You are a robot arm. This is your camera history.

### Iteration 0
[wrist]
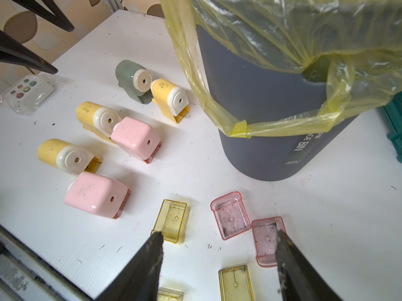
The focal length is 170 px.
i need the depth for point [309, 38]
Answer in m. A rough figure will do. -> Around 0.08 metres.
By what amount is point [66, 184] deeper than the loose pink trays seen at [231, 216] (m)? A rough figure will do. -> Around 0.09 metres.

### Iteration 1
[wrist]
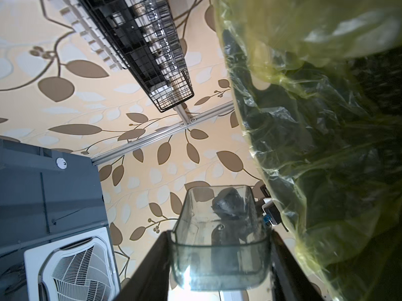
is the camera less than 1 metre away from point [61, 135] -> Yes.

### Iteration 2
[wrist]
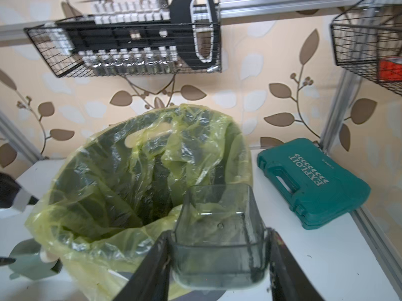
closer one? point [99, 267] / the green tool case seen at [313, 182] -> Point [99, 267].
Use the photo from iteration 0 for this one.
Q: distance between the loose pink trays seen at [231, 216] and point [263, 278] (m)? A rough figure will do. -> Around 0.10 metres.
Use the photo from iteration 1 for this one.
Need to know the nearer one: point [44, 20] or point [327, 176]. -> Point [327, 176].
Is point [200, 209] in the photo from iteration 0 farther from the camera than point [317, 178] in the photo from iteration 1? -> Yes.
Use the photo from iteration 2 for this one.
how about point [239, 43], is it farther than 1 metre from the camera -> No.
